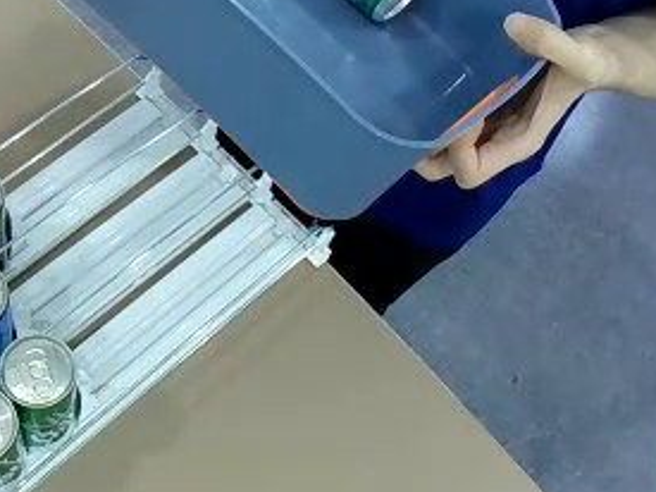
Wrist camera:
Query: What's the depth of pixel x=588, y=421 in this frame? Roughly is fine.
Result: Maybe 187 centimetres.
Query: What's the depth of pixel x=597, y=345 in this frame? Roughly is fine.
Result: Maybe 197 centimetres.
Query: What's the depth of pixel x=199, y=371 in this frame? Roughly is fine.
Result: Maybe 71 centimetres.
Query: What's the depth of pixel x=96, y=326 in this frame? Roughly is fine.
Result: Maybe 70 centimetres.
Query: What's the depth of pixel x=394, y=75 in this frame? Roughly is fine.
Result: Maybe 55 centimetres.
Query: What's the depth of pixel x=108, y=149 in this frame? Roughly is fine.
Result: Maybe 78 centimetres.
